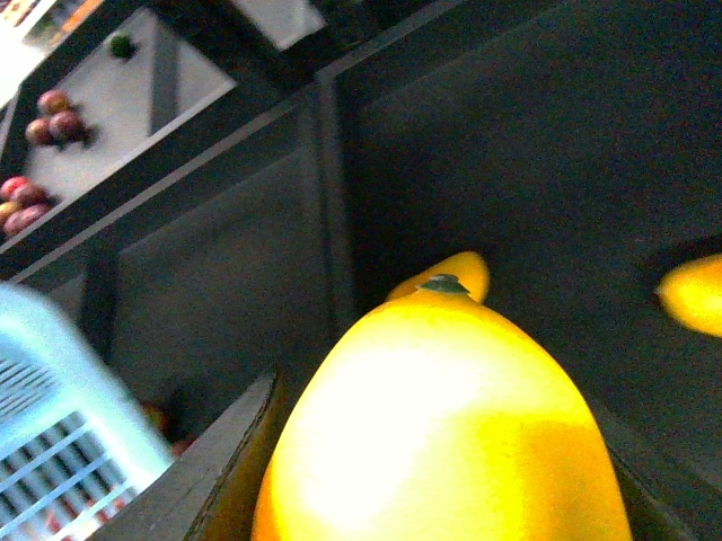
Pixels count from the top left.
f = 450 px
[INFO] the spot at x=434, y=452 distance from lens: 6.4 cm
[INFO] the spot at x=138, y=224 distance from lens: 83.5 cm
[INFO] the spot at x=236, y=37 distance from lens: 59.1 cm
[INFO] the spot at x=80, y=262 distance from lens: 91.5 cm
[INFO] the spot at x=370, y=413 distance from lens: 6.9 cm
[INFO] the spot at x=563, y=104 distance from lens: 46.2 cm
